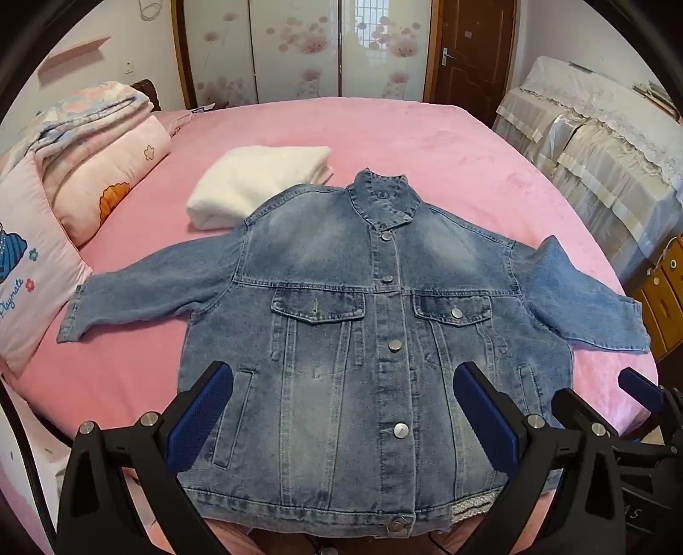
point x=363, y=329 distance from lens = 343mm.
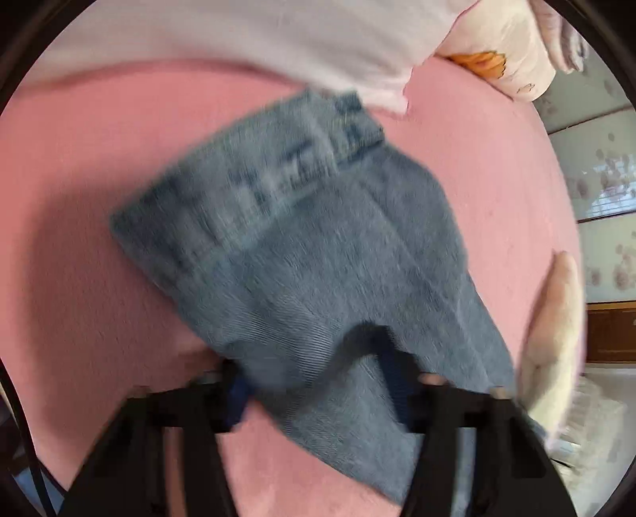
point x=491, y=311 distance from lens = 200mm.
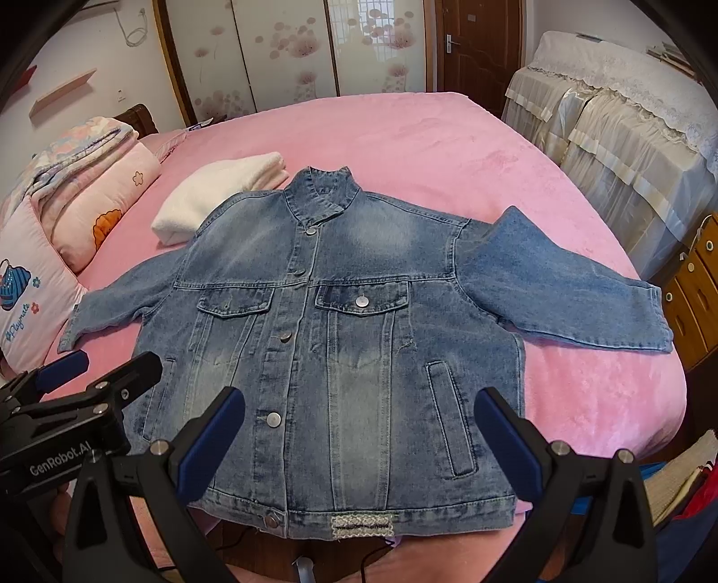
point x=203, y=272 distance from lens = 424mm.
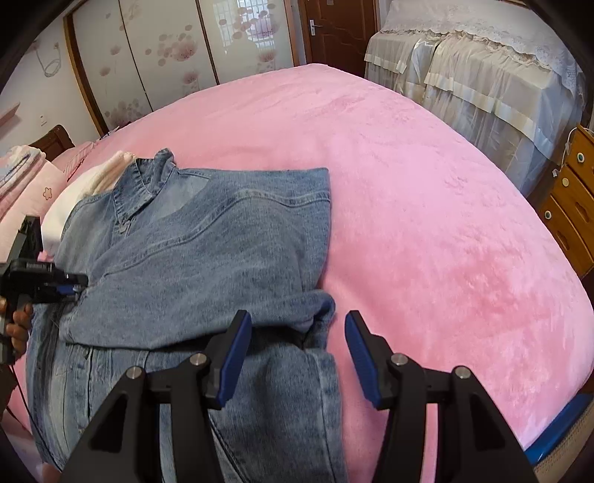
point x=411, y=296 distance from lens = 175mm.
